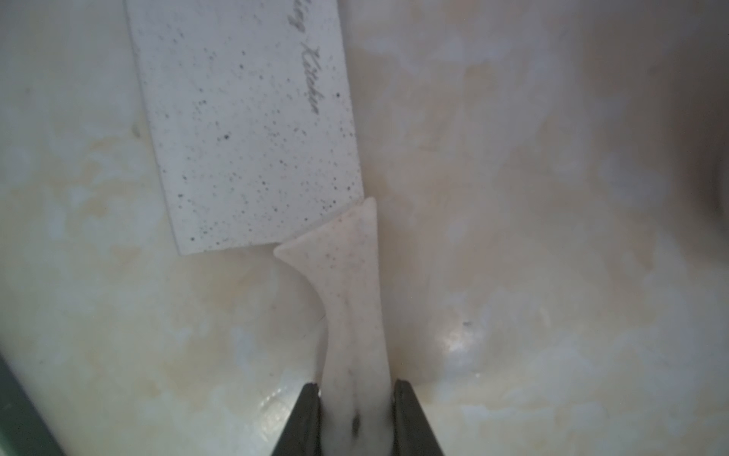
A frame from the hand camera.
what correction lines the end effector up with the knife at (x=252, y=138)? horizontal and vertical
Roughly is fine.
4 centimeters to the left, then 8 centimeters up
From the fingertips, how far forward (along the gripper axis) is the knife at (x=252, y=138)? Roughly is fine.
~2 centimeters
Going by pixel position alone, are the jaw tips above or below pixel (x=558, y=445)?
above
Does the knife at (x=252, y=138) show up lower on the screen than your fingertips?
no
